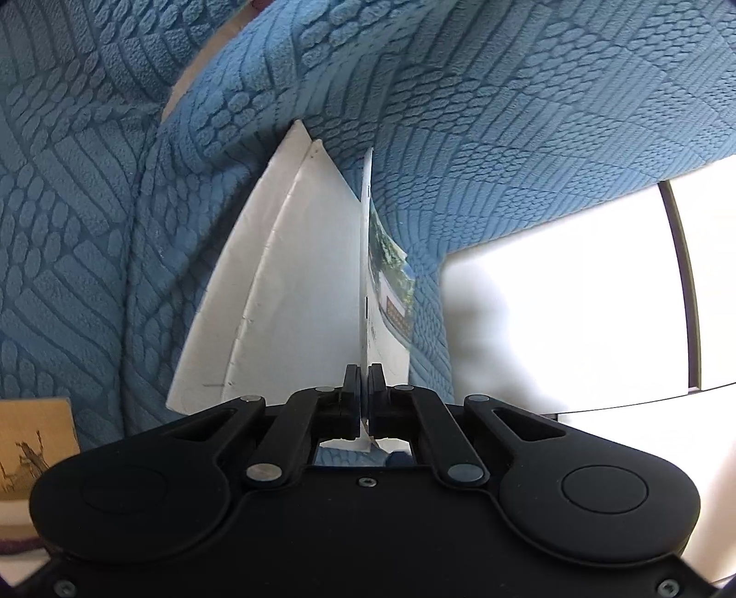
Input: Find which of the surface at (x=208, y=460) and the surface at (x=352, y=302) lies farther from the camera.
Output: The surface at (x=352, y=302) sits farther back.
Input: please estimate depth for the surface at (x=393, y=399)
No need to be exact.
Output: 11 centimeters, roughly.
Input: what depth is the surface at (x=640, y=385) at
No need to be exact.
Output: The camera is 34 centimeters from the surface at (x=640, y=385).
Input: What's the depth to the surface at (x=172, y=248)? No need to be exact.
Output: The camera is 16 centimeters from the surface at (x=172, y=248).
Input: Checking: how far is the surface at (x=603, y=475) from my camera right now? No need to be exact.
Output: Approximately 5 centimeters.
Input: Along the viewing direction, how far away is the surface at (x=579, y=317)? No need to be exact.
Output: Maybe 41 centimeters.
Input: If you measured straight from the surface at (x=579, y=317) to the surface at (x=640, y=385) with a ruler, what would you get? No need to be exact.
Output: approx 14 centimeters
Input: Distance between the surface at (x=172, y=248) and the surface at (x=393, y=399) please
No need to be exact.
Output: I get 13 centimeters.
